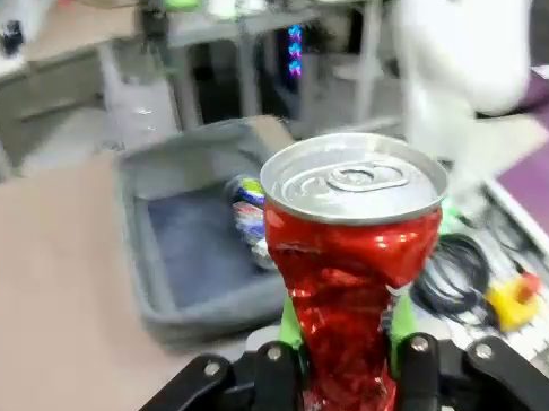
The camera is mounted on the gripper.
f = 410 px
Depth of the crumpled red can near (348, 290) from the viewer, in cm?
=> The crumpled red can near (348, 290) sits about 10.2cm away.
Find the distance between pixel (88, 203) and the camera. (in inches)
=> Estimated at 23.6in.
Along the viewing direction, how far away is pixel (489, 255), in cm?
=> Somewhere near 68.6cm.
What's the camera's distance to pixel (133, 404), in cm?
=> About 39.6cm.
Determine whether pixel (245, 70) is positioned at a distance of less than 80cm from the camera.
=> no
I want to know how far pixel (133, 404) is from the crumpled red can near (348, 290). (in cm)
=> Roughly 39.5cm.
